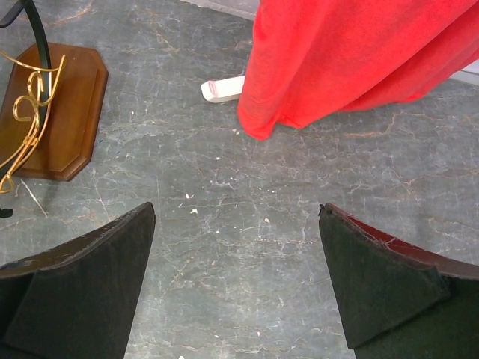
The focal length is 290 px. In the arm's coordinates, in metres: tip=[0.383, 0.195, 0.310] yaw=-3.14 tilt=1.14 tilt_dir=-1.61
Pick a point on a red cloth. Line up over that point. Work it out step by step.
Red cloth: pixel (328, 56)
Going straight down, the gripper lands at: (217, 240)
Gap right in the picture: about 0.109 m
Gap up in the picture: about 0.186 m
Picture right, in the arm's axes = (cos(yaw), sin(yaw)) = (cos(-3.14), sin(-3.14)) = (-1.000, -0.002)
Picture up, in the arm's axes = (-sin(yaw), cos(yaw)) = (0.002, -1.000)
Move = gap right * picture right + gap up * picture up = 0.109 * (-1.000, -0.002) + 0.186 * (0.002, -1.000) = (-0.109, -0.186) m
Goal = tip + move = (0.383, 0.195) + (-0.109, -0.186) = (0.274, 0.009) m
Length of the move = sqrt((-0.109)^2 + (-0.186)^2) = 0.216 m
Lined up before the move (within 0.02 m)? 0.216 >= 0.02, so no
